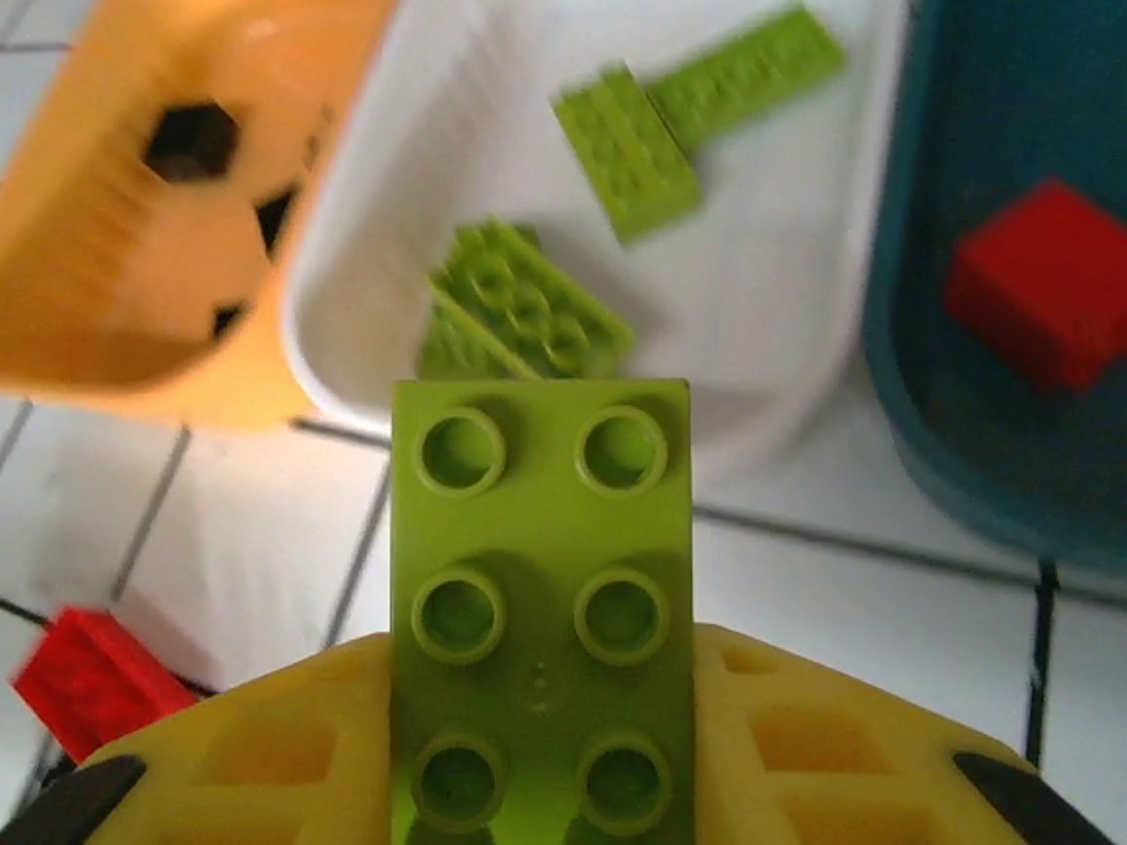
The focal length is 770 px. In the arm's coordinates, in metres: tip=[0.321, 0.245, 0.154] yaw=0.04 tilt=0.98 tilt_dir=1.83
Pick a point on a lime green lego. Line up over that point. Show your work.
Lime green lego: at (546, 621)
Where the gripper would land: (538, 674)
Gap right in the image: about 0.007 m
Gap up in the image: about 0.003 m
Image right, in the arm's axes = (cos(yaw), sin(yaw)) = (cos(0.04), sin(0.04)) = (0.999, 0.040)
Image up, in the arm's axes = (-sin(yaw), cos(yaw)) = (-0.040, 0.999)
Move = gap right * image right + gap up * image up = 0.007 * (0.999, 0.040) + 0.003 * (-0.040, 0.999) = (0.007, 0.003) m
Target = tip + move = (0.321, 0.245) + (0.007, 0.003) = (0.328, 0.248) m
Distance to move = sqrt(0.007^2 + 0.003^2) = 0.008 m
Already lined up (within 0.02 m)? 0.008 < 0.02, so yes
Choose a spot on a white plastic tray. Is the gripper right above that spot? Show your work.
White plastic tray: at (740, 297)
Where the gripper would land: (538, 674)
Gap right in the image: about 0.030 m
Gap up in the image: about 0.131 m
Image right, in the arm's axes = (cos(yaw), sin(yaw)) = (cos(0.04), sin(0.04)) = (0.999, 0.040)
Image up, in the arm's axes = (-sin(yaw), cos(yaw)) = (-0.040, 0.999)
Move = gap right * image right + gap up * image up = 0.030 * (0.999, 0.040) + 0.131 * (-0.040, 0.999) = (0.025, 0.132) m
Target = tip + move = (0.321, 0.245) + (0.025, 0.132) = (0.346, 0.377) m
Distance to move = sqrt(0.025^2 + 0.132^2) = 0.134 m
Lined up (within 0.02 m)? 0.134 >= 0.02, so no
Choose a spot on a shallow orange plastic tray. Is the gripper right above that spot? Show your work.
Shallow orange plastic tray: at (115, 285)
Where the gripper would land: (538, 674)
Gap right in the image: about -0.240 m
Gap up in the image: about 0.198 m
Image right, in the arm's axes = (cos(yaw), sin(yaw)) = (cos(0.04), sin(0.04)) = (0.999, 0.040)
Image up, in the arm's axes = (-sin(yaw), cos(yaw)) = (-0.040, 0.999)
Move = gap right * image right + gap up * image up = -0.240 * (0.999, 0.040) + 0.198 * (-0.040, 0.999) = (-0.248, 0.188) m
Target = tip + move = (0.321, 0.245) + (-0.248, 0.188) = (0.073, 0.433) m
Distance to move = sqrt((-0.248)^2 + 0.188^2) = 0.311 m
Lined up (within 0.02 m)? 0.311 >= 0.02, so no
